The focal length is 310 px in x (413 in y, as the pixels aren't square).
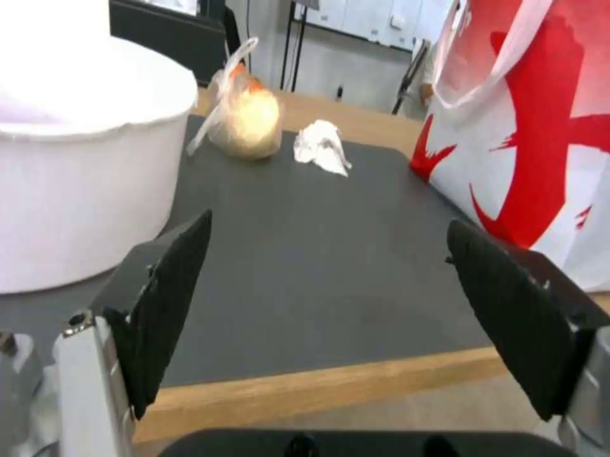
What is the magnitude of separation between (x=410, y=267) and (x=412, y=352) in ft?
0.328

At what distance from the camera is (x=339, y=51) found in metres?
3.606

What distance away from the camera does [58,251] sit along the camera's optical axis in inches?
7.33

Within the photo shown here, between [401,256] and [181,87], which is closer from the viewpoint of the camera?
[181,87]

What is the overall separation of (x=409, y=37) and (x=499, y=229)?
375.7 cm

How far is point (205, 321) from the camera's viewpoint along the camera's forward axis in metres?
0.216

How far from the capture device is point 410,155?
2.132 ft

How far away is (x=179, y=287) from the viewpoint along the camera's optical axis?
97 millimetres

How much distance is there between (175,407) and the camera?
0.569ft

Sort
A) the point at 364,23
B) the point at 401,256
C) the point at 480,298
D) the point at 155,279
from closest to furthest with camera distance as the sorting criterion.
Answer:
the point at 155,279 → the point at 480,298 → the point at 401,256 → the point at 364,23

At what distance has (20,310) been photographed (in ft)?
0.610

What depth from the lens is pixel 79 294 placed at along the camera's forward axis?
0.206 m

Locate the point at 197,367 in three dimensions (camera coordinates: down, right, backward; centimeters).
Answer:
(6.5, -6.6, -19.1)

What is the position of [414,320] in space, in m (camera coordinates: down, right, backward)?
(0.062, 0.098, -0.272)

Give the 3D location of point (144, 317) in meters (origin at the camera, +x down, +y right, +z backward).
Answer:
(0.017, -0.040, -0.078)

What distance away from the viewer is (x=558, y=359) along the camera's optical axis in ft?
0.248

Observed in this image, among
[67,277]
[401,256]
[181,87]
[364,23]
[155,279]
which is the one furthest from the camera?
[364,23]

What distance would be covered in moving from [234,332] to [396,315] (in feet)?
0.464

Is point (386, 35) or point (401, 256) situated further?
point (386, 35)

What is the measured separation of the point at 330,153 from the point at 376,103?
3805 millimetres

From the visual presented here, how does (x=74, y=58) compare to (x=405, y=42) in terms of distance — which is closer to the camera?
(x=74, y=58)

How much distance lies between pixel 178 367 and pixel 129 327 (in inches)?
5.08
